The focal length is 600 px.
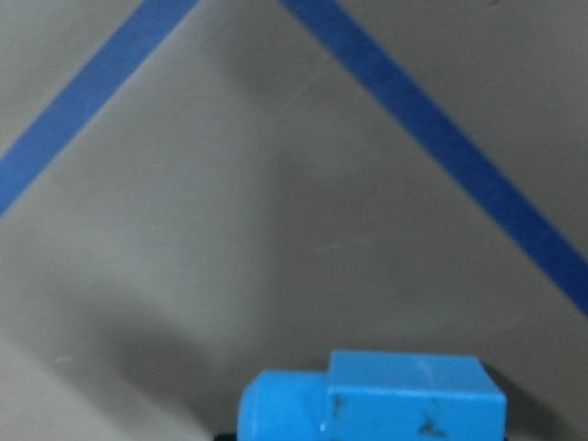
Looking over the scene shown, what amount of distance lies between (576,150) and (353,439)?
92 mm

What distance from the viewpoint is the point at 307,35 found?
0.153 m

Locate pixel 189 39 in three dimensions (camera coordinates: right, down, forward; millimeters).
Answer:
(-26, -45, 155)

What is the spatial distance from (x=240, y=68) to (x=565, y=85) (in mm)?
82

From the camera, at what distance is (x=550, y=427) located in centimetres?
15.9

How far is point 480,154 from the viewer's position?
154 mm

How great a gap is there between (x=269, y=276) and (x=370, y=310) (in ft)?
0.092

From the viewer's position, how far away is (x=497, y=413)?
0.385 feet

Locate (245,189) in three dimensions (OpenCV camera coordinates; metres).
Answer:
(-0.013, -0.008, 0.158)

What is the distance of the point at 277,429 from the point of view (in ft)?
0.428

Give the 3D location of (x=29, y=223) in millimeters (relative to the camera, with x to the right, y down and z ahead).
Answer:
(-70, 1, 162)

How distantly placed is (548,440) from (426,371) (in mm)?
54

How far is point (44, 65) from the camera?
0.158 meters

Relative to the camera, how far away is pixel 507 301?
15.6 centimetres

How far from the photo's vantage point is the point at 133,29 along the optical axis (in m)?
0.156

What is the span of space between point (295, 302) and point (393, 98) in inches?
2.31

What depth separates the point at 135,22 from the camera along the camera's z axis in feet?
0.510

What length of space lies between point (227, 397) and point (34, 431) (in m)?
0.055
